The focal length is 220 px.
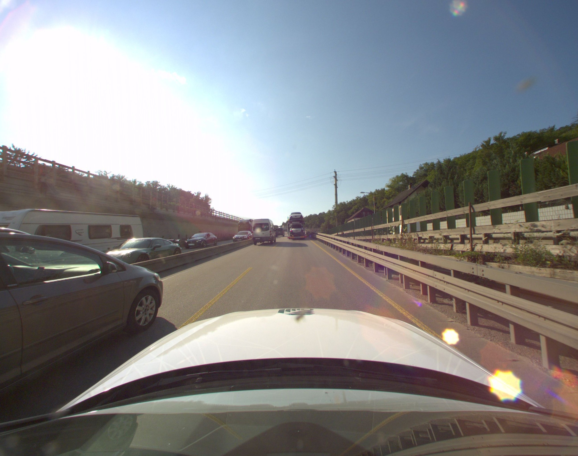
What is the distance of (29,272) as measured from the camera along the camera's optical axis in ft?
6.68

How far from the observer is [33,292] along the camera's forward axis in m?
2.01

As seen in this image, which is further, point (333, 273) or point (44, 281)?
point (333, 273)

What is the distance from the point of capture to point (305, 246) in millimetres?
17599

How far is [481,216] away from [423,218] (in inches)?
461

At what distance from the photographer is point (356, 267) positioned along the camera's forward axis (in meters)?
8.23

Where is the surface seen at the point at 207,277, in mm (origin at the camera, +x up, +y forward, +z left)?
(-1620, 7050, 2786)

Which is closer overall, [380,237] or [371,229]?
[380,237]

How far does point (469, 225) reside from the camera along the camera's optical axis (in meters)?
4.55

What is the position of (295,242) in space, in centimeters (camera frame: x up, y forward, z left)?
(-170, 2325, -22)

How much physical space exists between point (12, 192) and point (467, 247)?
66.7 feet

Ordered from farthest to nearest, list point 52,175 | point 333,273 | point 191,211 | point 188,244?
point 191,211, point 188,244, point 52,175, point 333,273

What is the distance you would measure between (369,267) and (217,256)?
8872 millimetres

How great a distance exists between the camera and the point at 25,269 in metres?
1.99

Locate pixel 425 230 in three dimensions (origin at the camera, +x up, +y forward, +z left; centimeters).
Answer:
(-11, 712, -437)

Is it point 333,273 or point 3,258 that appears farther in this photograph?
point 333,273

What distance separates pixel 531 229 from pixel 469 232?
1.12 m

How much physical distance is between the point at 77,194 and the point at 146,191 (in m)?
7.10

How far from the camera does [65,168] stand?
566 inches

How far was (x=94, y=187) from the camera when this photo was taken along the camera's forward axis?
16.4 m

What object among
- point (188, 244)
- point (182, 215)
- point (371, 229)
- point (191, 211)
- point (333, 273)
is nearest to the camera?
point (333, 273)

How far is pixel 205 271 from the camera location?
7.99 m

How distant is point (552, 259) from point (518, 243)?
0.45 m
